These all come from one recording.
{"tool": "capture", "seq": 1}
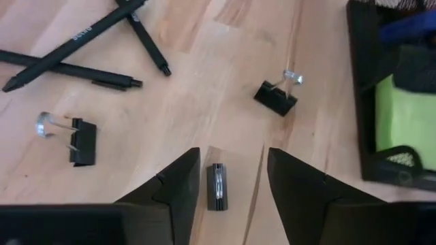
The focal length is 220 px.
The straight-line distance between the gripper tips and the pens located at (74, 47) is 17.0 cm.
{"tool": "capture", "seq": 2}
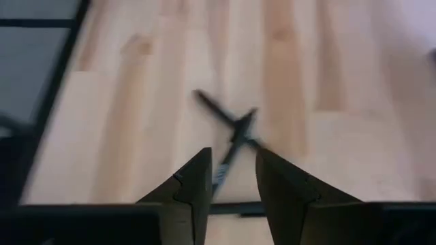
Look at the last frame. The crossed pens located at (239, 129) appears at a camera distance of 21.5 cm.
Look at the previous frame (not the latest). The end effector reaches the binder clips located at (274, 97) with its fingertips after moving 3.8 cm to the right, 0.8 cm up and 8.7 cm forward.
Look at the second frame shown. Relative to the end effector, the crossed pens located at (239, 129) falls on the right.
